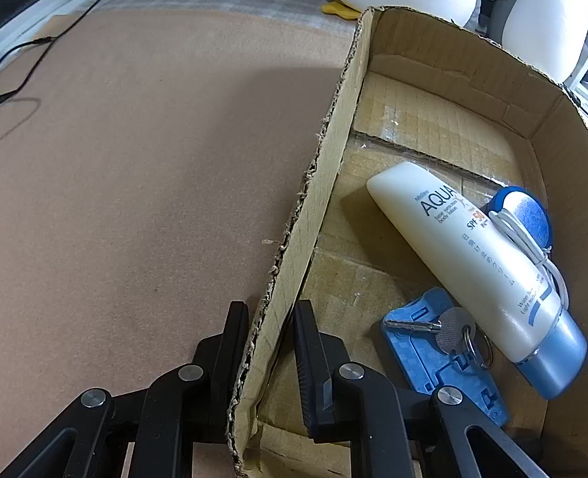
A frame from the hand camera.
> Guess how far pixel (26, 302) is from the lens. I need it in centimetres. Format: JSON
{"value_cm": 12.0}
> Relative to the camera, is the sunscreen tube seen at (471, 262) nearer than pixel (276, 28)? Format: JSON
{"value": true}
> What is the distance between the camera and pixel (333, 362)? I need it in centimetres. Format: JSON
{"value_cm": 8.9}
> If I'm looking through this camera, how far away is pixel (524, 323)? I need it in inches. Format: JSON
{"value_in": 4.3}
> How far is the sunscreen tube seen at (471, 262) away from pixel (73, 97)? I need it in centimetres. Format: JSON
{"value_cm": 28.0}
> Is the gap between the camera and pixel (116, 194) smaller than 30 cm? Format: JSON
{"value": true}
